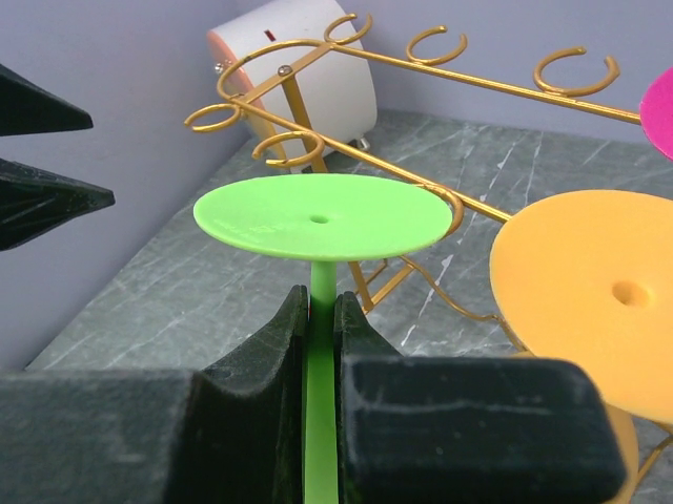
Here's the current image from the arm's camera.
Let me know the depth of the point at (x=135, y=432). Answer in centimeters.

3.1 centimeters.

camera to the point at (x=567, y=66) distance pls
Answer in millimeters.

556 millimeters.

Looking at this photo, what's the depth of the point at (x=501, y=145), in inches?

25.5 inches.

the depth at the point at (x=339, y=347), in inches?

4.0 inches.

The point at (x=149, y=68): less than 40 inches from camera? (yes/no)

Yes.

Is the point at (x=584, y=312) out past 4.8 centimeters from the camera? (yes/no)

Yes.

